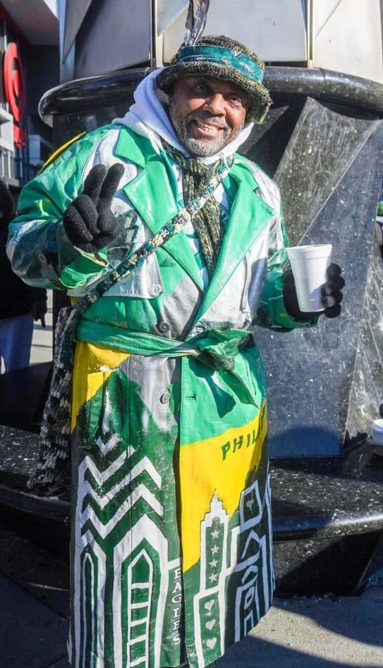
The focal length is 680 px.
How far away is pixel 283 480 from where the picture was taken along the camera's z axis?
116 inches

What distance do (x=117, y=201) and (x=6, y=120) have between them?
1967 cm

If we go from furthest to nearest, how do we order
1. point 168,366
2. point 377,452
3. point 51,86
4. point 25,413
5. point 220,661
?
point 51,86 → point 25,413 → point 377,452 → point 220,661 → point 168,366

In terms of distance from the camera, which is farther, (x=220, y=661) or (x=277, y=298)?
(x=220, y=661)

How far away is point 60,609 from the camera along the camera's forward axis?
2.87 m

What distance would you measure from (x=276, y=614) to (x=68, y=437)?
1387mm

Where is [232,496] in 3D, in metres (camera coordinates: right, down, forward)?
(0.12, 0.47, 1.94)

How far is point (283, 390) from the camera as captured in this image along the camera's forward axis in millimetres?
3365

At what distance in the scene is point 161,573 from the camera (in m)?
1.86

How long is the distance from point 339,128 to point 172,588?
2.51m

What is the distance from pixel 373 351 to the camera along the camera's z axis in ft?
12.1

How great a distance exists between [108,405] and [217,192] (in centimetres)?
67

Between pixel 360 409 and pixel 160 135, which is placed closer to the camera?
pixel 160 135

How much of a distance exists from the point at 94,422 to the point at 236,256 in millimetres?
593

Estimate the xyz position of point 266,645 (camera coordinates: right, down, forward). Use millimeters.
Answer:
(295, 1220, 2642)

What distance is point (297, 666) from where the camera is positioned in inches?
98.8

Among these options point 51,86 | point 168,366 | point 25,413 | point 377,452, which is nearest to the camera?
point 168,366

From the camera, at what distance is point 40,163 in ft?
81.2

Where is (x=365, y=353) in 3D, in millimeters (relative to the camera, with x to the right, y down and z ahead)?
(930, 104, 3627)

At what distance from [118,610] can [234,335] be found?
0.83 metres

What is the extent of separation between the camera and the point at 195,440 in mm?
1845

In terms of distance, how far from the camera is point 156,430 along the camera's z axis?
1.83 metres

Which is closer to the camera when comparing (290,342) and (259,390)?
(259,390)
